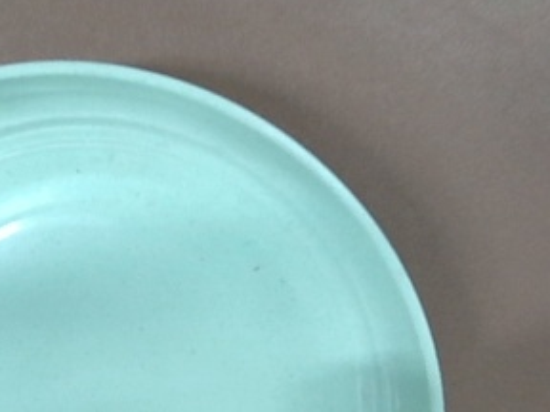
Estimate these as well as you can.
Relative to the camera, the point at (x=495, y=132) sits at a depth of 21.3 centimeters.
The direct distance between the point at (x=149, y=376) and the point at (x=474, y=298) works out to 9.8 centimeters.
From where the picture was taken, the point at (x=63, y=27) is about 21.3 centimeters away.
